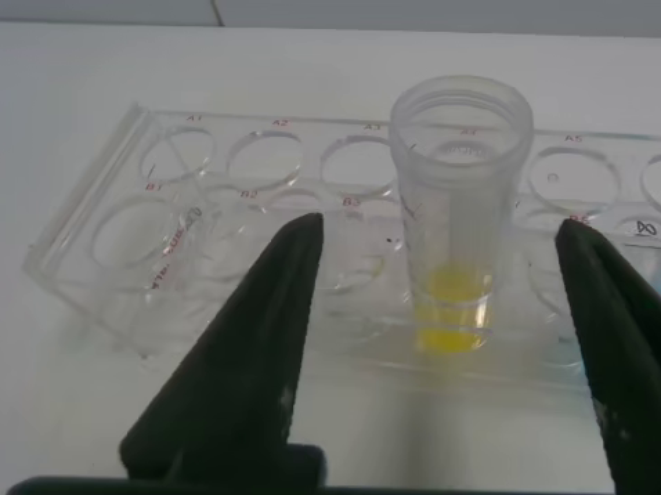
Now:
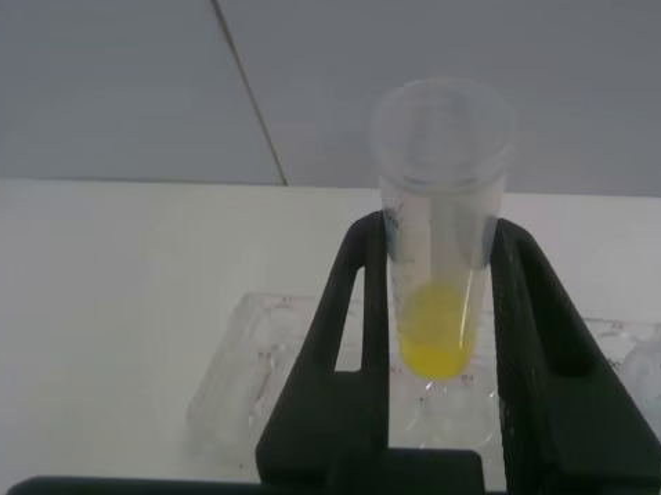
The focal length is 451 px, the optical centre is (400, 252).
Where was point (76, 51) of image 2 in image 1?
out of view
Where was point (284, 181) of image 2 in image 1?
[219, 23]
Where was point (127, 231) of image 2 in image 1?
[10, 76]
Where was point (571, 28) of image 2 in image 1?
out of view
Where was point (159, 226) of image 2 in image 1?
[54, 69]
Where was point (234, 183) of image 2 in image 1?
[156, 20]
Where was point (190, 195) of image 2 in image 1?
[97, 35]
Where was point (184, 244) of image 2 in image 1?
[87, 91]
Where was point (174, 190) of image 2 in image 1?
[77, 28]
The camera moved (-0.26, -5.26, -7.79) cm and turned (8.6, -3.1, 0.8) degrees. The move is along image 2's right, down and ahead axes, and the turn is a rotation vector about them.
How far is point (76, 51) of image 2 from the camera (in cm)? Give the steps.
Same point in image 1: out of view, so can't triangulate
Estimated depth ≈ 37.2 cm
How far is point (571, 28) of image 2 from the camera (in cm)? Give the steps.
Same point in image 1: out of view, so can't triangulate
Estimated depth ≈ 29.5 cm
